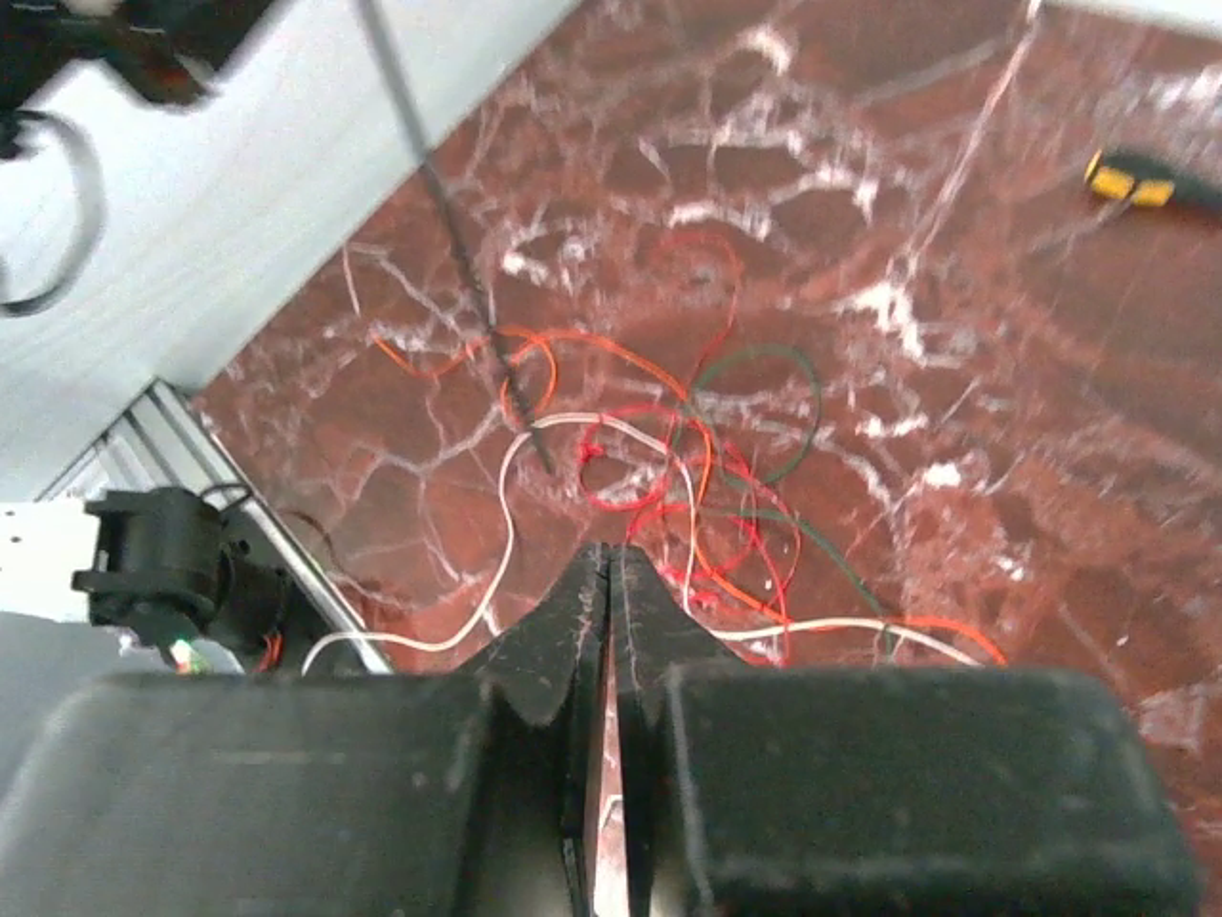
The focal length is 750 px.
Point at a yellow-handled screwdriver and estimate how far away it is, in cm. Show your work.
Position in the image: (1131, 176)
Edges: (1150, 207), (1162, 161)
Span in pixels = sqrt((1162 - 1150)**2 + (207 - 161)**2) = 48 px
Actual span ~ 2.8 cm
Distance = focal length * actual span / span in pixels = 750 * 2.8 / 48 = 43.8 cm
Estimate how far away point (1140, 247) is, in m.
0.46
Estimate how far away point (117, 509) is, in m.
0.45
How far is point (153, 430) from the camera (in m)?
0.70
